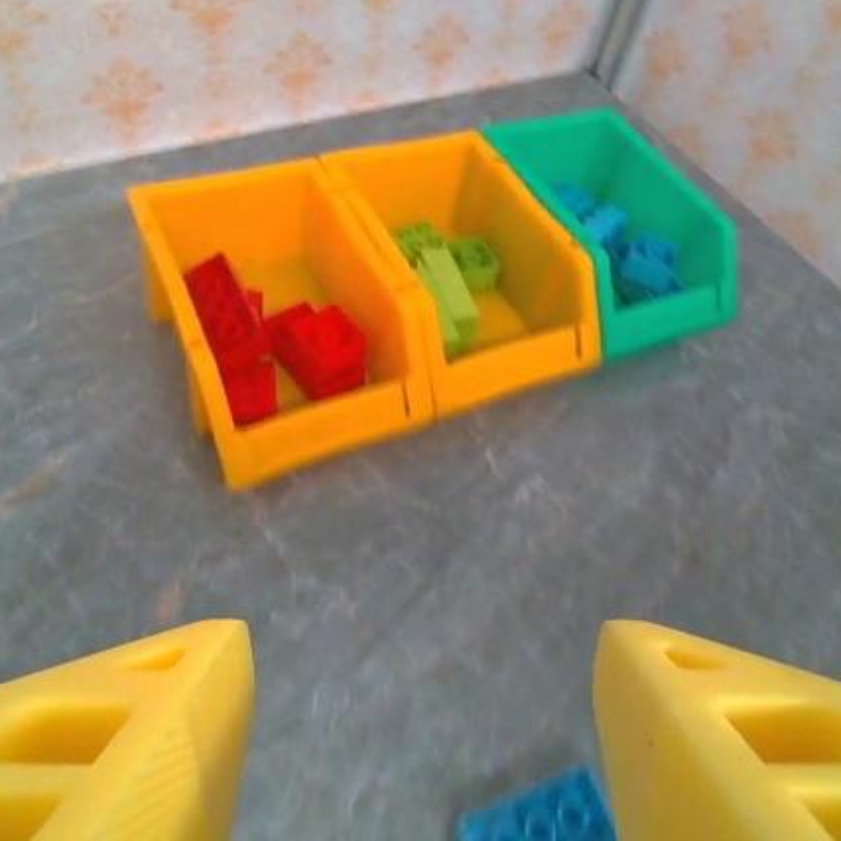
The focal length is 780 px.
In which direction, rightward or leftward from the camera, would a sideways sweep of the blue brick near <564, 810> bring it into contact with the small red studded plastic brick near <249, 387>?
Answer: Leftward.
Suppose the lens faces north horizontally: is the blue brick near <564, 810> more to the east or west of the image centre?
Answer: East.
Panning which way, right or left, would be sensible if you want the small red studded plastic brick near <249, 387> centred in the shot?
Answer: Left.
